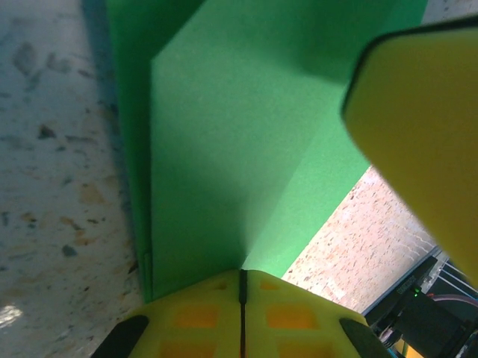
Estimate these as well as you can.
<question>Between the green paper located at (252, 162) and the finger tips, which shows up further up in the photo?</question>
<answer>the green paper located at (252, 162)</answer>
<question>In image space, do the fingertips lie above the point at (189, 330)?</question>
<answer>yes</answer>
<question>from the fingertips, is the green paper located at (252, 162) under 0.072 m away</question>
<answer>yes</answer>
